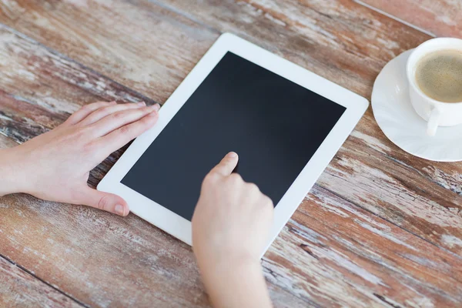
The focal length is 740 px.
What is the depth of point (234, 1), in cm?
88.9
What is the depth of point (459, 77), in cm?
76.0
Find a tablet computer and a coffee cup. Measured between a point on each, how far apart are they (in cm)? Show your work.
Tablet computer: at (241, 124), depth ≈ 80.6 cm
Coffee cup: at (436, 82), depth ≈ 75.9 cm
Gap in the image plane ≈ 20.5 cm
Depth gap = 80.6 − 75.9 = 4.7 cm
Distance = √(gap in the image plane² + depth gap²) = √(20.5² + 4.7²) = 21.0 cm
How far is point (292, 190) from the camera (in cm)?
77.0
